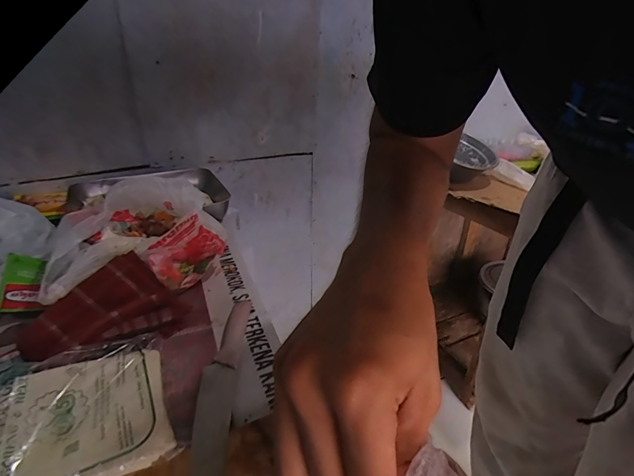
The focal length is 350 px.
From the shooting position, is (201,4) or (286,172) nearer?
(201,4)

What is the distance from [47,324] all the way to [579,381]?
2.101 ft

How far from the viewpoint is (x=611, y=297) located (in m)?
0.383

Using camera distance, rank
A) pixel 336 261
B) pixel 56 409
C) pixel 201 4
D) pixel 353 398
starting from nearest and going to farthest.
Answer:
1. pixel 353 398
2. pixel 56 409
3. pixel 201 4
4. pixel 336 261

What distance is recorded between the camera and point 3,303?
1.306 ft

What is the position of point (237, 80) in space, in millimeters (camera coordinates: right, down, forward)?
(-177, -350, 778)

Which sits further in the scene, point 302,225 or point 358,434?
point 302,225

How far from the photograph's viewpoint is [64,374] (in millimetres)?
292

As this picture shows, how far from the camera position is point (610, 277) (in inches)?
15.06

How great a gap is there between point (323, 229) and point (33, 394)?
0.867 metres

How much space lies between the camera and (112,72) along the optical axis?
0.537m

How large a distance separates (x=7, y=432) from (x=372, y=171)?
1.155ft

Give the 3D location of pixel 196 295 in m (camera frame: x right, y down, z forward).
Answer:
(-0.158, 0.075, 0.459)

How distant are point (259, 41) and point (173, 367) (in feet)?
2.175

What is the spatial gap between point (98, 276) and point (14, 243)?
0.264m

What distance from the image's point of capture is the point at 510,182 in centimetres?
97.5

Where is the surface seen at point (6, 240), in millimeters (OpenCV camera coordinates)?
(-485, 3, 545)

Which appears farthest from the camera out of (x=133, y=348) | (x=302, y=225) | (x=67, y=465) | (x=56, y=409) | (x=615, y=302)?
(x=302, y=225)

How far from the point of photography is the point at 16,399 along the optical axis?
0.252m

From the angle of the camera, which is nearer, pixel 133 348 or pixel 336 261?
pixel 133 348

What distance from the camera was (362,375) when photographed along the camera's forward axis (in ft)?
0.452

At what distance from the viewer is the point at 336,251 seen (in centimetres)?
114.4

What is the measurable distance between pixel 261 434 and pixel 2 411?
7.27 inches
